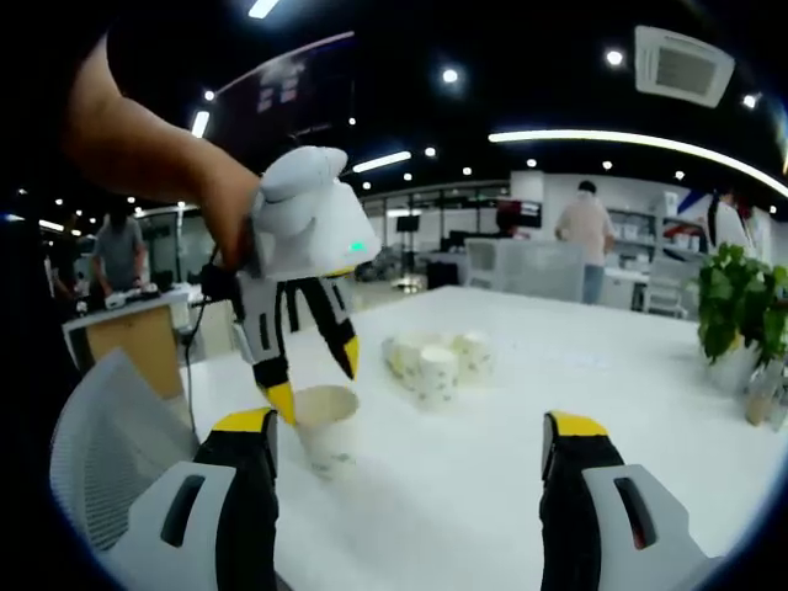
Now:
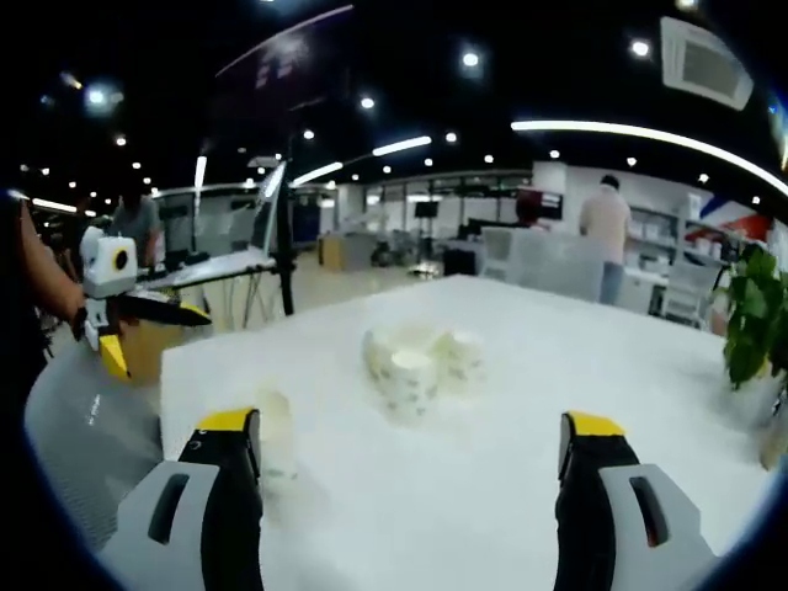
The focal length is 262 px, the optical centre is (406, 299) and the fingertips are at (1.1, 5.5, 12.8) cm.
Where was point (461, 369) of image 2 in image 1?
[473, 363]
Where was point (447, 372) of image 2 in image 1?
[466, 365]
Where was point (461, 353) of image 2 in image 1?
[472, 350]
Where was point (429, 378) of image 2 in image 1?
[453, 369]
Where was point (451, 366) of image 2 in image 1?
[467, 360]
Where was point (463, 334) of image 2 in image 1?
[472, 333]
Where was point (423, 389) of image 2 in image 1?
[450, 379]
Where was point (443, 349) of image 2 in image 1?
[458, 346]
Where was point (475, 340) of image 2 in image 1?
[483, 338]
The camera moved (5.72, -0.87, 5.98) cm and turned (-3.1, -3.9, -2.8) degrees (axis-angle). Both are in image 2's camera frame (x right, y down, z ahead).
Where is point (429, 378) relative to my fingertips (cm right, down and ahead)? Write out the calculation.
Match in image 1: (453, 369)
Lens distortion: small
With the camera's turn undone = (453, 369) rotated by (3.1, 3.9, 2.8) degrees = (468, 358)
Shift in x = 468 − 429 = 39 px
Pixels from centre = 468 − 406 = 62 px
Depth = (focal length × move right − pixels from centre × move ahead) ÷ shift = (262 × 5.72 − 62 × 5.98) ÷ 39 = (1498.64 − 370.76) ÷ 39 = 1127.88 ÷ 39 = 28.9 cm
Right of the camera ≈ 2.6 cm
Down from the camera ≈ 9.1 cm
Offset = (right, down, depth) − fingertips = (2.6, 9.1, 28.9) − (1.1, 5.5, 12.8) = (1.5, 3.6, 16.1) cm
Between the fingers? no
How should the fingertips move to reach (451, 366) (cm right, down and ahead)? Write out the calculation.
Match in image 1: (467, 360)
Lens distortion: too large to triangulate
Depth ≈ 34.8 cm
Right of the camera ≈ 6.2 cm
Down from the camera ≈ 9.2 cm
Offset = (right, down, depth) − fingertips = (6.2, 9.2, 34.8) − (1.1, 5.5, 12.8) = (5.1, 3.7, 22.0) cm
Between the fingers? no
